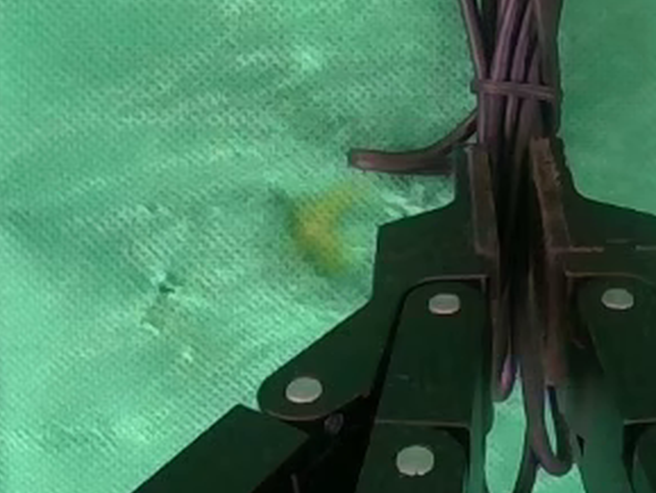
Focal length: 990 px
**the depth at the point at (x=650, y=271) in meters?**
0.118 m

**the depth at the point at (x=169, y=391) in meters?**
0.193 m

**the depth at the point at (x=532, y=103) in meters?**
0.156 m

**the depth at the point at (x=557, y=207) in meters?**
0.135 m

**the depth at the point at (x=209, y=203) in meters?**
0.184 m

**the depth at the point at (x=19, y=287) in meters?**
0.187 m

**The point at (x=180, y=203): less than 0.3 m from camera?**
Yes

